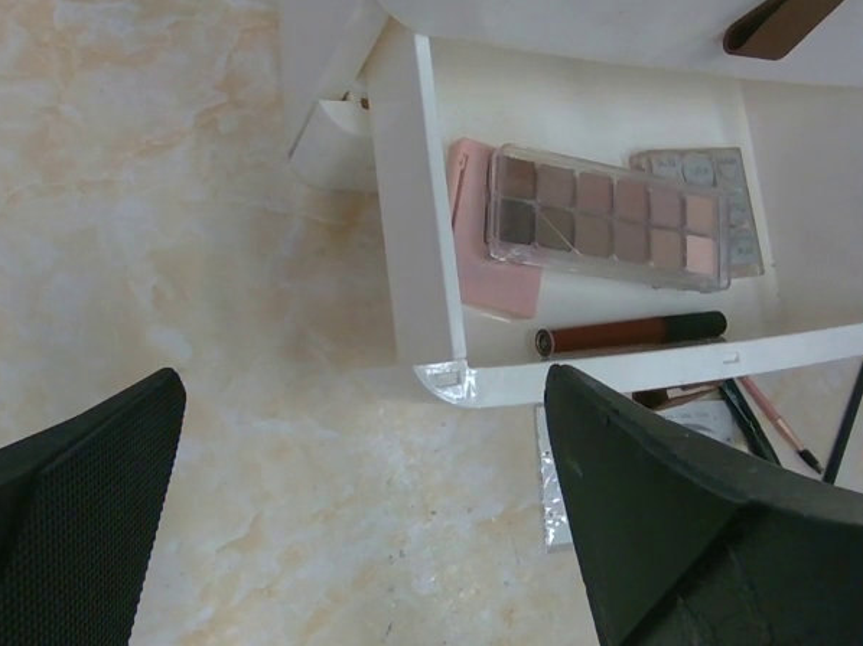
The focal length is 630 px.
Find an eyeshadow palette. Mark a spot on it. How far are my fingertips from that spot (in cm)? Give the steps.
Where the fingertips would meet: at (363, 381), depth ≈ 14.9 cm
Eyeshadow palette: at (585, 217), depth ≈ 29.0 cm
Forward = object depth − fingertip depth = 29.0 − 14.9 = 14.1 cm
Right of the fingertips ≈ 10.3 cm
Down from the fingertips ≈ -5.8 cm
Distance = √(forward² + right² + down²) = √(14.1² + 10.3² + (-5.8)²) = 18.4 cm
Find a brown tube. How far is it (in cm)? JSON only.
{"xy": [703, 325], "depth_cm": 31.0}
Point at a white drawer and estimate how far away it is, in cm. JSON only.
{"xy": [831, 306], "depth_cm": 31.7}
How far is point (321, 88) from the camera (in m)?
0.29
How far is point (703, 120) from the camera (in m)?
0.34
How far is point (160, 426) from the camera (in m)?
0.13
